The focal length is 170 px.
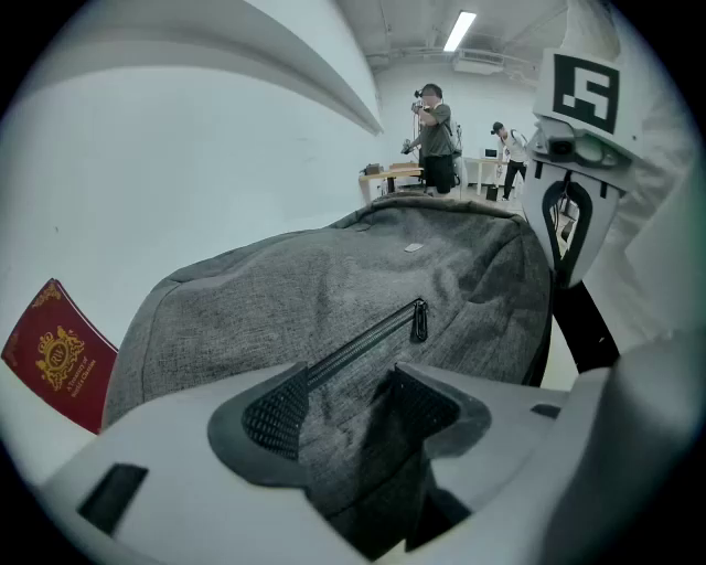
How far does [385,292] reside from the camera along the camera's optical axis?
0.15 meters

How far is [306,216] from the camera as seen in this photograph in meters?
0.73

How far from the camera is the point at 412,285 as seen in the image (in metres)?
0.16

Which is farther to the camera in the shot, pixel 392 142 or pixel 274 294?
pixel 392 142

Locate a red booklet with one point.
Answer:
(55,354)

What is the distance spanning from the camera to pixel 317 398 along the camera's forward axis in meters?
0.10

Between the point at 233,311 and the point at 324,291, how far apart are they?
0.276 feet

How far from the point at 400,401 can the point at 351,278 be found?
11.4 cm

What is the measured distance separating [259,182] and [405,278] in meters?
0.56

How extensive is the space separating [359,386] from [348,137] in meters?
1.69

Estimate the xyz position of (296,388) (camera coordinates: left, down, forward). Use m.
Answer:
(0.029, 0.057, 0.077)

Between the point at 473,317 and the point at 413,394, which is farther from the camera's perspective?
the point at 473,317

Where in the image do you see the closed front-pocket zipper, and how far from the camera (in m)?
[363, 344], 0.115 m

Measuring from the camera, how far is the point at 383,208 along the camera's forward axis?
0.29m

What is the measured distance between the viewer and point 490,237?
16.6 cm

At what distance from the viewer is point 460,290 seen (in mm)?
150

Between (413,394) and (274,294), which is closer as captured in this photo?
(413,394)

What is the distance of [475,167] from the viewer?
2.69m

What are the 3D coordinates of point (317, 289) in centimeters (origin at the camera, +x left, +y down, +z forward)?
(3.2, 0.7, 15.2)
